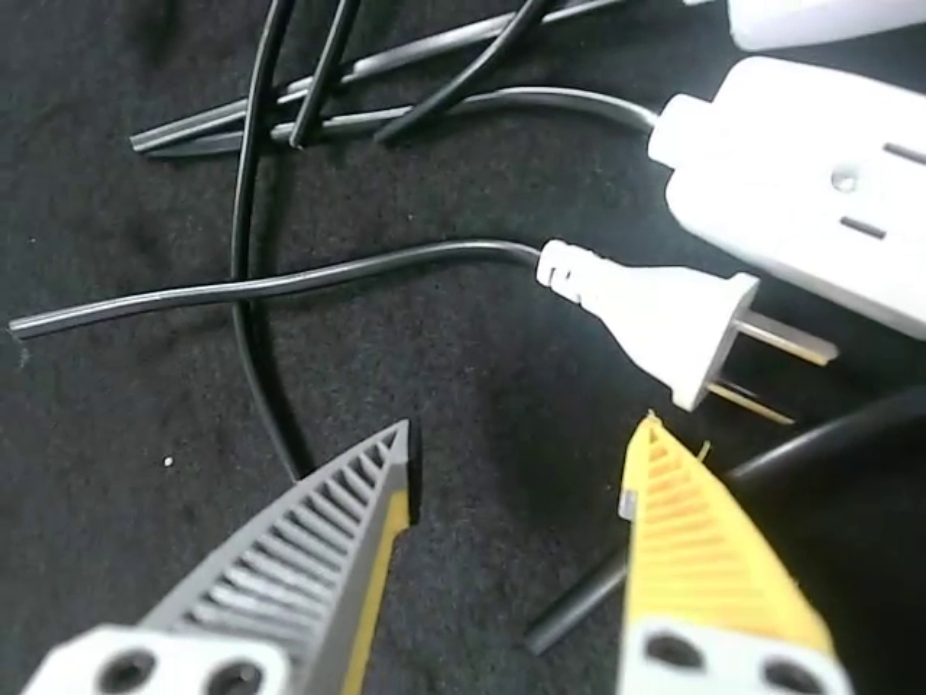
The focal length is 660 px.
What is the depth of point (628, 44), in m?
0.132
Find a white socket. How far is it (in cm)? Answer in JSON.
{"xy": [810, 190], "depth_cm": 10.2}
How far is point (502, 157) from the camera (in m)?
0.140
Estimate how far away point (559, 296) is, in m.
0.135
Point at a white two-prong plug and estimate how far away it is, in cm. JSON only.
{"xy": [666, 310], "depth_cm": 11.4}
